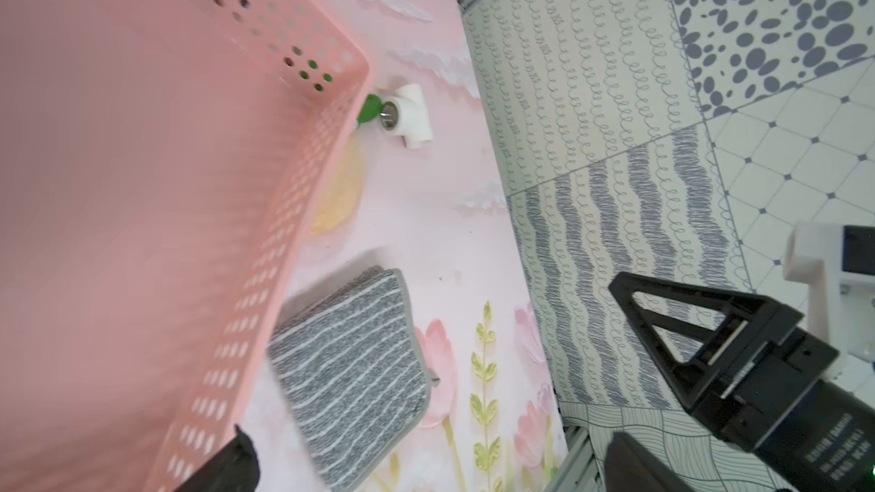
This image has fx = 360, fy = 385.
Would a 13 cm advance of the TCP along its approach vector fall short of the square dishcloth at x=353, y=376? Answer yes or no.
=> yes
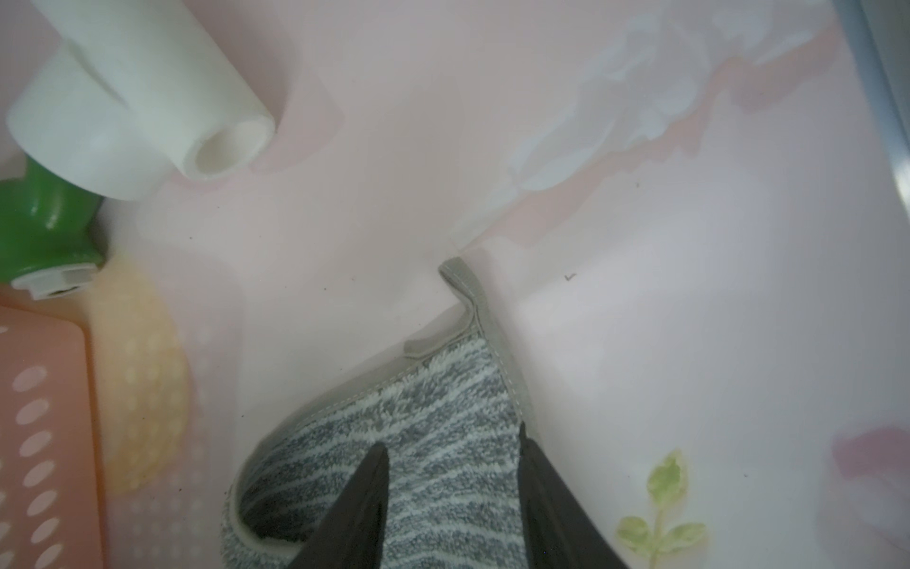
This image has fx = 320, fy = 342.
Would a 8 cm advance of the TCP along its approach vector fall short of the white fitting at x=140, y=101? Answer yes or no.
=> no
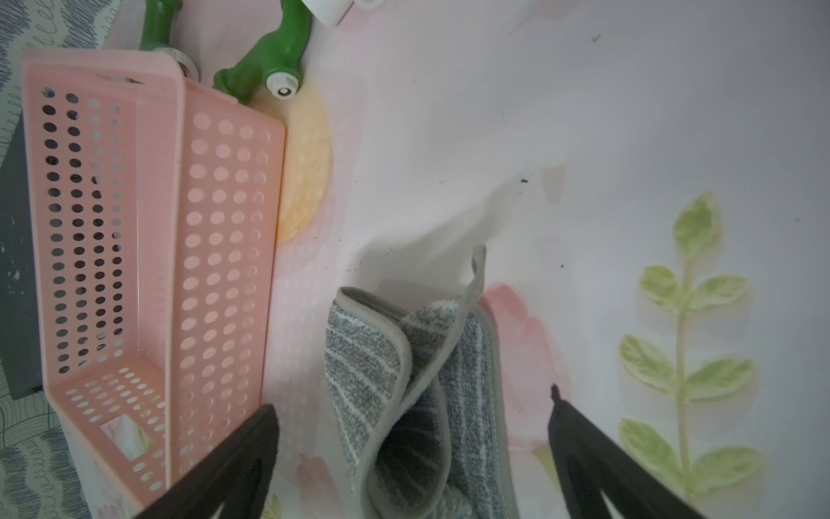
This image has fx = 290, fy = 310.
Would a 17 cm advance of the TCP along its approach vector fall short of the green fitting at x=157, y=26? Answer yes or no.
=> yes
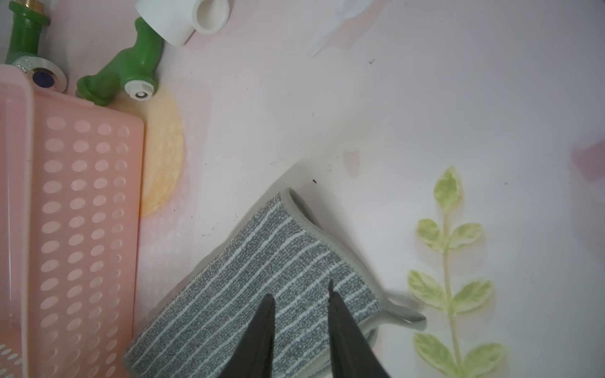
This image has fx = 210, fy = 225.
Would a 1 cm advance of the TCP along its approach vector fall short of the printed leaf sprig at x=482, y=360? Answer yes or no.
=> yes
